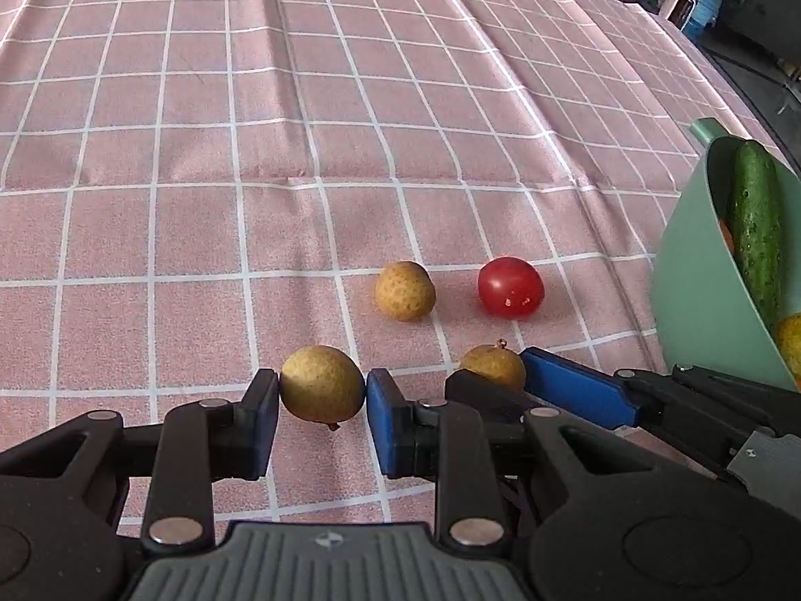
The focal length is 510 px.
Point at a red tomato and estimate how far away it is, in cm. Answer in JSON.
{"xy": [510, 286], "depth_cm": 20.4}
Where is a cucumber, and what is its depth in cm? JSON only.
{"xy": [754, 221], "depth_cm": 20.4}
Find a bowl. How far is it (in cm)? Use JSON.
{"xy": [704, 311], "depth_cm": 17.2}
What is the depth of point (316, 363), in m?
0.147
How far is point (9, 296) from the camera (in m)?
0.178
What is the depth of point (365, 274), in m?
0.217
